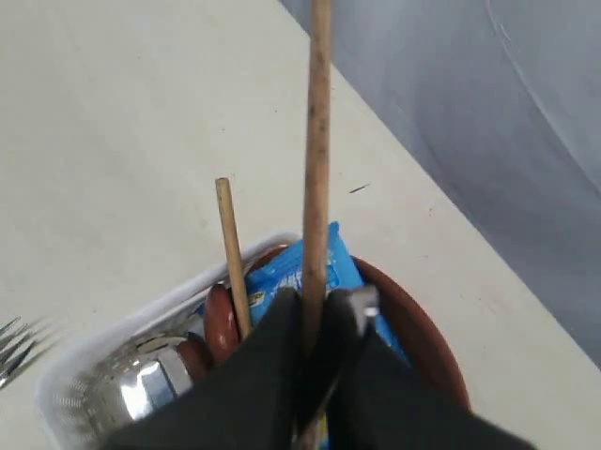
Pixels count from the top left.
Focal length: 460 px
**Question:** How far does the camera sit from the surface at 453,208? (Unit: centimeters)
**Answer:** Around 41 cm.

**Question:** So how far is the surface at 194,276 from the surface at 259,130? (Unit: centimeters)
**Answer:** Around 13 cm.

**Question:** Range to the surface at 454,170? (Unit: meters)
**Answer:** Around 0.78 m.

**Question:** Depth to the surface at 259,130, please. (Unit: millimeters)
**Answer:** Around 374 mm.

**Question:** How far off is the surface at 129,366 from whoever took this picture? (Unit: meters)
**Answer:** Around 0.22 m.

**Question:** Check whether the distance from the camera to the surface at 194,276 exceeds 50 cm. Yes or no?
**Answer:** No.

